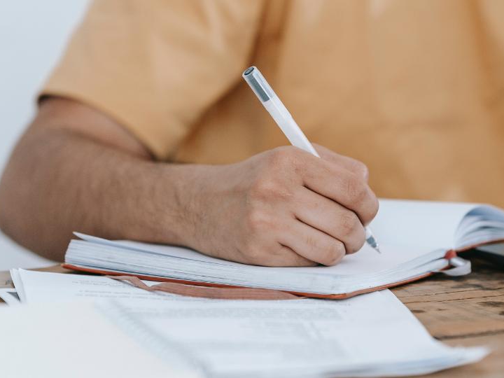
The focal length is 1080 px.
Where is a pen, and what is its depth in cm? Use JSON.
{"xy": [287, 123], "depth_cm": 64.6}
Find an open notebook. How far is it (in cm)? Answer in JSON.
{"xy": [358, 272], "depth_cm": 60.3}
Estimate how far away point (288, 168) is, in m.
0.638
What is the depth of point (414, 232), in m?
0.710
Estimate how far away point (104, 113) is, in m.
0.902
